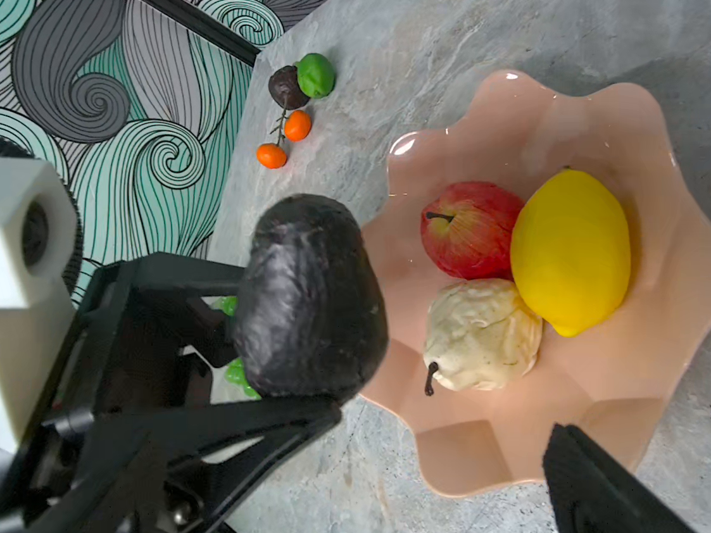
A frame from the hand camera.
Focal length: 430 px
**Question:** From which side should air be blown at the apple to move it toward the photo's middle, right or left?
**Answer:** Right.

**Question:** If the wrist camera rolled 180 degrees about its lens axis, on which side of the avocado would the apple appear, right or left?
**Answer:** Left.

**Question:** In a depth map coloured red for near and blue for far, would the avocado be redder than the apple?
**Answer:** Yes.

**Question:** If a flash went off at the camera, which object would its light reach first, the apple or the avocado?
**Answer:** The avocado.

